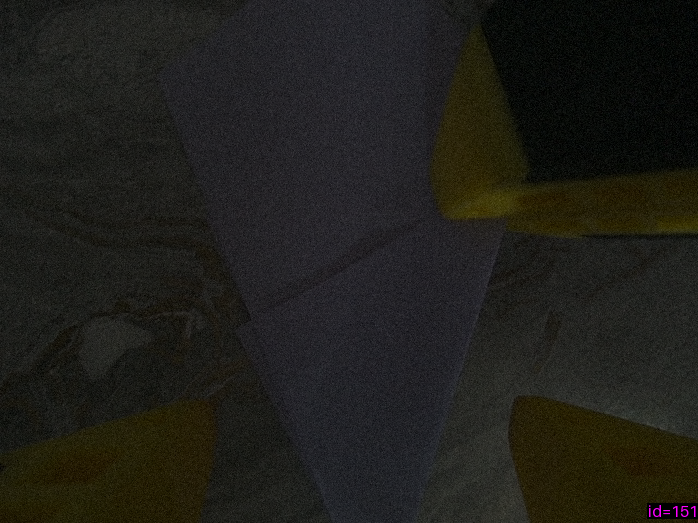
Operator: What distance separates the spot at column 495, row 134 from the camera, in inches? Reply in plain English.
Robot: The spot at column 495, row 134 lies at roughly 3.0 inches from the camera.
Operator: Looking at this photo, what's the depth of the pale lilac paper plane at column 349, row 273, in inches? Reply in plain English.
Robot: Looking through the camera, the pale lilac paper plane at column 349, row 273 is about 6.0 inches away.
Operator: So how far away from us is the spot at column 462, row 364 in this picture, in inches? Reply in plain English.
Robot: Relative to the camera, the spot at column 462, row 364 sits at a depth of 5.8 inches.
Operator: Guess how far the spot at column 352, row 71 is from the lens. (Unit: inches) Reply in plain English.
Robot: The z-distance from the camera to the spot at column 352, row 71 is 6.7 inches.
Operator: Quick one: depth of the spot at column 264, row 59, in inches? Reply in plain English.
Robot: The camera sees the spot at column 264, row 59 at a depth of 6.7 inches.
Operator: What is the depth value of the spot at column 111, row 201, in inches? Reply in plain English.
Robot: The spot at column 111, row 201 is at a depth of 5.9 inches.
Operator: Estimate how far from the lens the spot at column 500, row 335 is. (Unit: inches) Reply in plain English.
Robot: The estimated depth of the spot at column 500, row 335 from the camera is 6.0 inches.
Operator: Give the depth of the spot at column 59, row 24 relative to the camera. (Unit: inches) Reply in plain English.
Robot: The estimated depth of the spot at column 59, row 24 from the camera is 6.5 inches.
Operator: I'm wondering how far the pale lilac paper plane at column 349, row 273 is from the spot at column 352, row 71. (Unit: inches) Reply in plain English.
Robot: The Euclidean distance from the spot at column 352, row 71 to the pale lilac paper plane at column 349, row 273 measures 3.3 inches.
